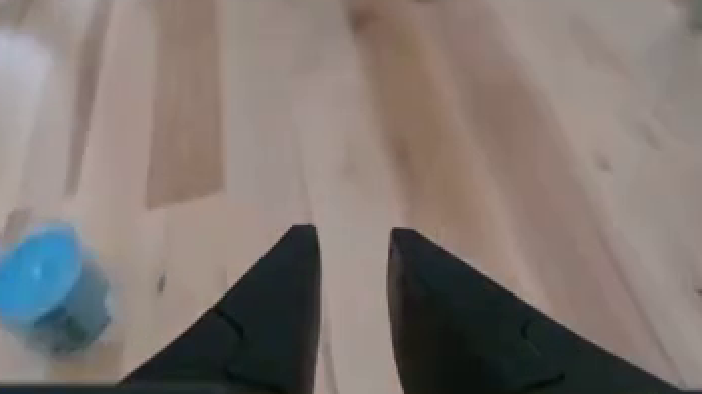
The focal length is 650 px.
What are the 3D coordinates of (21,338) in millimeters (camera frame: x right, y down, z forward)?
(-150, 65, 292)

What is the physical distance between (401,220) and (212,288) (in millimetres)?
95

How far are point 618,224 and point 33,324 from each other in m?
0.256

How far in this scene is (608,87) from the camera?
34.3 cm

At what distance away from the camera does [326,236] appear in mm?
318

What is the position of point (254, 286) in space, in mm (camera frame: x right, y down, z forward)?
(-12, 11, 82)

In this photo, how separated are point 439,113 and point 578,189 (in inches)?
3.30

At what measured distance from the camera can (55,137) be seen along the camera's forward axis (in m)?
0.408

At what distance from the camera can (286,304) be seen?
77 mm

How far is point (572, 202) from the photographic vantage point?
0.998 ft

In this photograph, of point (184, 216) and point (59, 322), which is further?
point (184, 216)

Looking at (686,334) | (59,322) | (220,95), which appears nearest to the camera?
(686,334)

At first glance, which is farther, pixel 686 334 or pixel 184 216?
pixel 184 216

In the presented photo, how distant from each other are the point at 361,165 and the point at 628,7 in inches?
7.15

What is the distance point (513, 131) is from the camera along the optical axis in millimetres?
337

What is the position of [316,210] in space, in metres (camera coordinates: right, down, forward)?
(-0.018, 0.006, 0.329)

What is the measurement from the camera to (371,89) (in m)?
0.377

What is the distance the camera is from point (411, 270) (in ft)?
0.292

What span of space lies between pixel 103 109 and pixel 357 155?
0.182 meters

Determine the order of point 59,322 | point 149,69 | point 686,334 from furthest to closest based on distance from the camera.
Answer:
point 149,69, point 59,322, point 686,334

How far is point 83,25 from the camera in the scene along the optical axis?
49.3 centimetres

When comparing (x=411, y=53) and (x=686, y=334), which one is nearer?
(x=686, y=334)

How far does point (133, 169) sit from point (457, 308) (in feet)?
1.082
